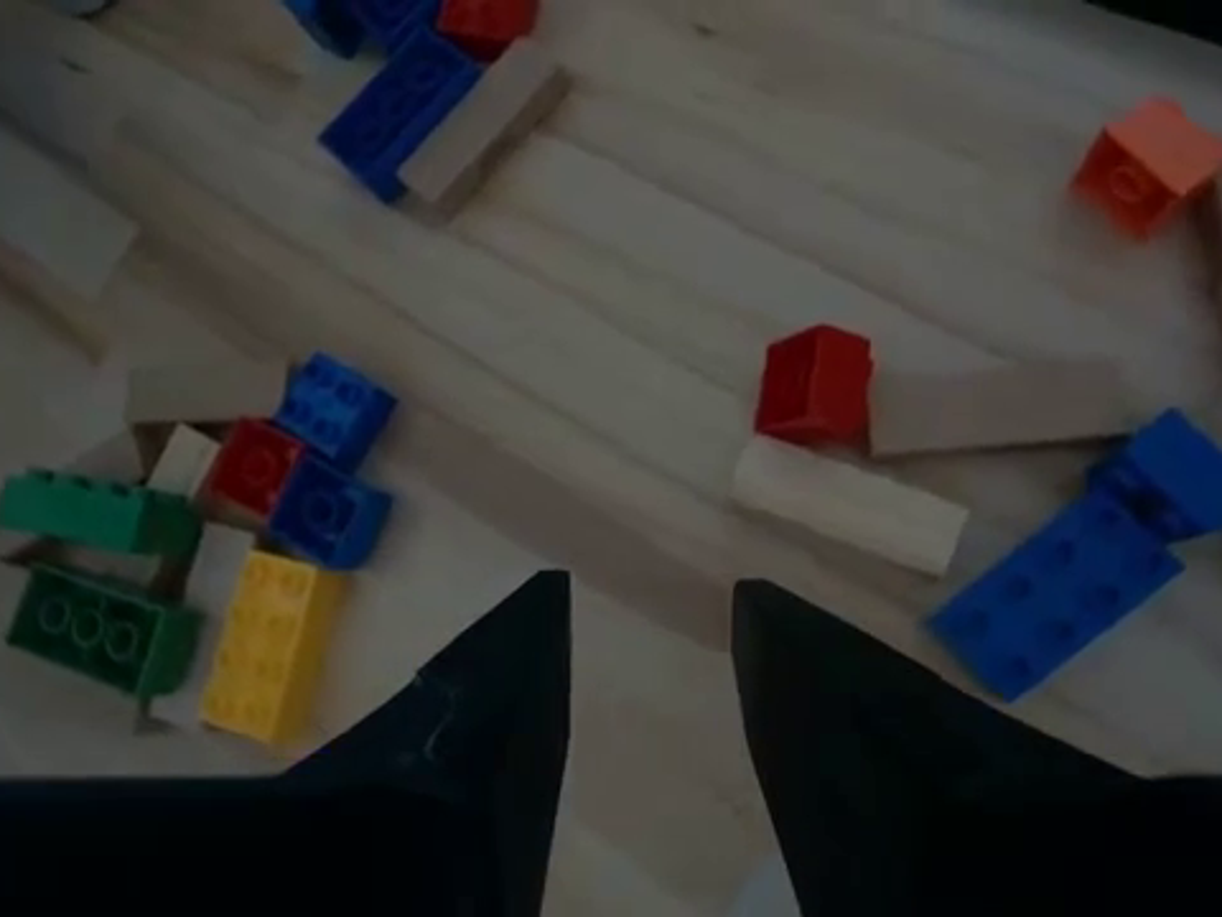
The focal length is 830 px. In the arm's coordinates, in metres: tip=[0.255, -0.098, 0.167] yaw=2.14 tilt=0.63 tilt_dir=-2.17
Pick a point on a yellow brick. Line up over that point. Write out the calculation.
Yellow brick: at (288, 594)
Where the gripper would land: (761, 628)
Error right in the picture ≈ -0.164 m
Error up in the picture ≈ 0.012 m
Picture right, in the arm's axes = (cos(yaw), sin(yaw)) = (cos(2.14), sin(2.14)) = (-0.539, 0.842)
Picture up, in the arm's axes = (-sin(yaw), cos(yaw)) = (-0.842, -0.539)
Move = error right · picture right + error up · picture up = -0.164 · (-0.539, 0.842) + 0.012 · (-0.842, -0.539) = (0.078, -0.145) m
New position = tip + move = (0.255, -0.098) + (0.078, -0.145) = (0.333, -0.243) m
Length of the move = √(0.078² + (-0.145)²) = 0.165 m
Lined up already (within 0.02 m)? 0.165 ≥ 0.02, so no
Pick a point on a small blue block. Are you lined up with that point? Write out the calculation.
Small blue block: at (329, 513)
Where the gripper would land: (761, 628)
Error right in the picture ≈ -0.153 m
Error up in the picture ≈ 0.042 m
Picture right, in the arm's axes = (cos(yaw), sin(yaw)) = (cos(2.14), sin(2.14)) = (-0.539, 0.842)
Picture up, in the arm's axes = (-sin(yaw), cos(yaw)) = (-0.842, -0.539)
Move = error right · picture right + error up · picture up = -0.153 · (-0.539, 0.842) + 0.042 · (-0.842, -0.539) = (0.047, -0.151) m
New position = tip + move = (0.255, -0.098) + (0.047, -0.151) = (0.302, -0.249) m
Length of the move = √(0.047² + (-0.151)²) = 0.158 m
Lined up (within 0.02 m)? 0.158 ≥ 0.02, so no
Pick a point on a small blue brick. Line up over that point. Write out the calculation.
Small blue brick: at (334, 411)
Where the gripper would land: (761, 628)
Error right in the picture ≈ -0.152 m
Error up in the picture ≈ 0.081 m
Picture right, in the arm's axes = (cos(yaw), sin(yaw)) = (cos(2.14), sin(2.14)) = (-0.539, 0.842)
Picture up, in the arm's axes = (-sin(yaw), cos(yaw)) = (-0.842, -0.539)
Move = error right · picture right + error up · picture up = -0.152 · (-0.539, 0.842) + 0.081 · (-0.842, -0.539) = (0.014, -0.172) m
New position = tip + move = (0.255, -0.098) + (0.014, -0.172) = (0.269, -0.270) m
Length of the move = √(0.014² + (-0.172)²) = 0.173 m
Lined up already (within 0.02 m)? 0.173 ≥ 0.02, so no
